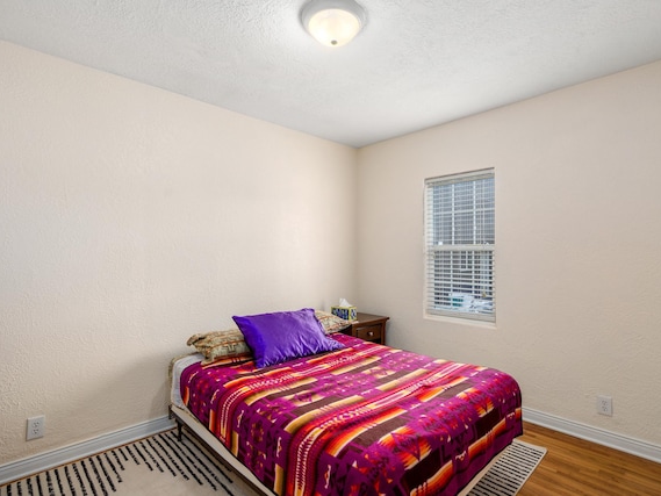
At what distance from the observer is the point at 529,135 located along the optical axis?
113 inches

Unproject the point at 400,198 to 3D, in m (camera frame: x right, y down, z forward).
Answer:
(0.74, -0.53, 3.82)

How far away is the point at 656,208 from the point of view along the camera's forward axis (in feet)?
7.57

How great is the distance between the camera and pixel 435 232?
3.61 m

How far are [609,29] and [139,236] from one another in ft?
10.6

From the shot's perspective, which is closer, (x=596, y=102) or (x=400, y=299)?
(x=596, y=102)

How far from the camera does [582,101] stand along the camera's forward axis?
260 centimetres

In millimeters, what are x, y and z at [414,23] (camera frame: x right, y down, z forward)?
(455, -1220, 1957)

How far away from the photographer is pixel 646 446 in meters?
2.30

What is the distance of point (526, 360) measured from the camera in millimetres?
2873

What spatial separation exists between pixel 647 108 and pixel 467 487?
2600 millimetres

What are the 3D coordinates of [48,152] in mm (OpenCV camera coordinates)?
(-1795, -606, 2345)

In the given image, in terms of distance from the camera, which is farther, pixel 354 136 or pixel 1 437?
pixel 354 136

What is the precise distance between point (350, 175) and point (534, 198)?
79.5 inches

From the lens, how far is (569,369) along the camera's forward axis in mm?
2647

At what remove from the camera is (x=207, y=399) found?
2141 mm

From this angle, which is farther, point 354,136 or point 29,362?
point 354,136

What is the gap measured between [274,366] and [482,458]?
1.34 m

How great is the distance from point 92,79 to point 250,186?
4.42 ft

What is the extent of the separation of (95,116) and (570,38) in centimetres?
305

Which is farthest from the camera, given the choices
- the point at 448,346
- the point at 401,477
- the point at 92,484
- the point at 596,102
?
the point at 448,346

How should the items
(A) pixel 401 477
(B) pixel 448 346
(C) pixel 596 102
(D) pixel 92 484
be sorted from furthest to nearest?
(B) pixel 448 346 → (C) pixel 596 102 → (D) pixel 92 484 → (A) pixel 401 477

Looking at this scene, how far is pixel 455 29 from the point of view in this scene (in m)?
2.00
